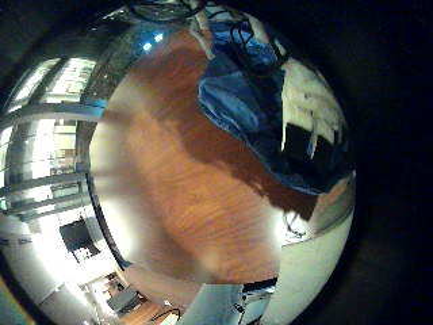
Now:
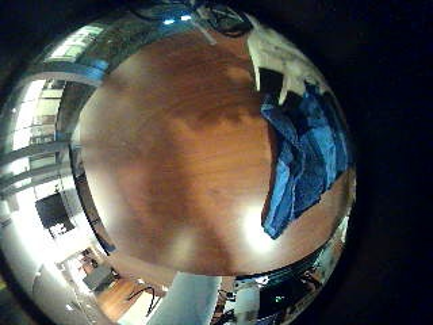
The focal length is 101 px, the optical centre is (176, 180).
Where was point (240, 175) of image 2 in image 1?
[174, 163]
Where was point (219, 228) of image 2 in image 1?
[177, 219]
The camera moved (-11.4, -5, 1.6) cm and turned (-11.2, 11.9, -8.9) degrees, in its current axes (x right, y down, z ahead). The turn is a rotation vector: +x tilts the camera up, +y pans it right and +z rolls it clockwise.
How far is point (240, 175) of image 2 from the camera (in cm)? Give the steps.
In image 1: (174, 163)
Lens distortion: too large to triangulate
Estimated depth ≈ 12.4 cm
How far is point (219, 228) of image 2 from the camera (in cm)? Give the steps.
In image 1: (177, 219)
Lens distortion: too large to triangulate
Estimated depth ≈ 15.2 cm
